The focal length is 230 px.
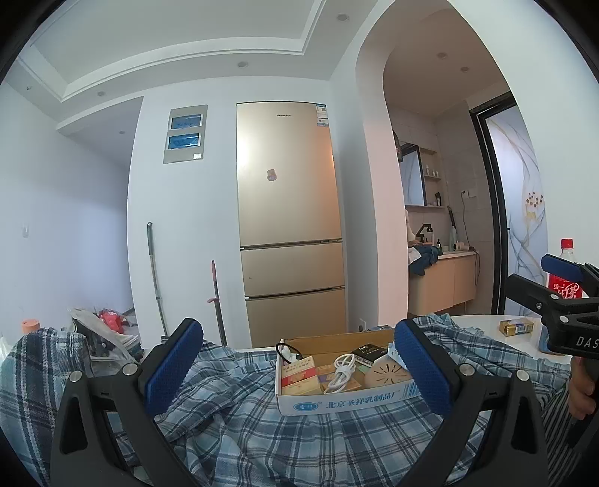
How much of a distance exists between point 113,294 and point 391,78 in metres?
4.177

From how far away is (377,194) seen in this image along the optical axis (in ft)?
4.366

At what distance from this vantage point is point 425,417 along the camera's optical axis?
208 mm

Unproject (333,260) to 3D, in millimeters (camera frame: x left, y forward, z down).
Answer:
(-179, 1198, 39)

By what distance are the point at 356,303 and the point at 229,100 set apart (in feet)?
6.303

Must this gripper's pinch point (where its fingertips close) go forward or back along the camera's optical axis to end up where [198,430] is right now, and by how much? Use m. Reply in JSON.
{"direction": "forward", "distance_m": 0.068}

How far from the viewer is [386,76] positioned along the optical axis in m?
1.429

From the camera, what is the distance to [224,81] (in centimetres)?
151.6

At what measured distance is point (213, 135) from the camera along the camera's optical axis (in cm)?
152.6

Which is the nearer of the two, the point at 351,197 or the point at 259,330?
the point at 259,330

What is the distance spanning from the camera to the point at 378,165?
1.329 m

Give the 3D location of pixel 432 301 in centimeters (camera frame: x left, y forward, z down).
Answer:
(-96.3, 143.7, 35.0)

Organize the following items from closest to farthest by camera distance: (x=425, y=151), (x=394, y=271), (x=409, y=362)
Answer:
1. (x=409, y=362)
2. (x=394, y=271)
3. (x=425, y=151)

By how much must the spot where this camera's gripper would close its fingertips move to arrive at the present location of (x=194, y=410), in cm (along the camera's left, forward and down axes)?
(13.5, 9.3, 16.9)

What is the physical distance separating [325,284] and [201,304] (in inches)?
37.21

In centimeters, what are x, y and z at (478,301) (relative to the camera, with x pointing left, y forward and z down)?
(-167.6, 164.4, 45.2)

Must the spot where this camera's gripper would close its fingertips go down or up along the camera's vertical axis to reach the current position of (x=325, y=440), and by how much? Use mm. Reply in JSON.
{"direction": "down", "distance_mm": 185}

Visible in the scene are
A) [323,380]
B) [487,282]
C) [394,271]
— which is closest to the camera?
[323,380]

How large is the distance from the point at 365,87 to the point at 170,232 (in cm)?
176.4

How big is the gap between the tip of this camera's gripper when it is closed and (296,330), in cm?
109.6

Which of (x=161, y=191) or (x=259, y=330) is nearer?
(x=259, y=330)

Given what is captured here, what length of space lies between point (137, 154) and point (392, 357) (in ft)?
6.720

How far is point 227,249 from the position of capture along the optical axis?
1.582 metres

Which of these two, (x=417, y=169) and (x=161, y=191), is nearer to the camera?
(x=161, y=191)

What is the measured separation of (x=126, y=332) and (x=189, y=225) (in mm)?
1961

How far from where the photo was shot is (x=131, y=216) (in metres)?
1.408

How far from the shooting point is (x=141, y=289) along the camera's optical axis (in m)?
1.441
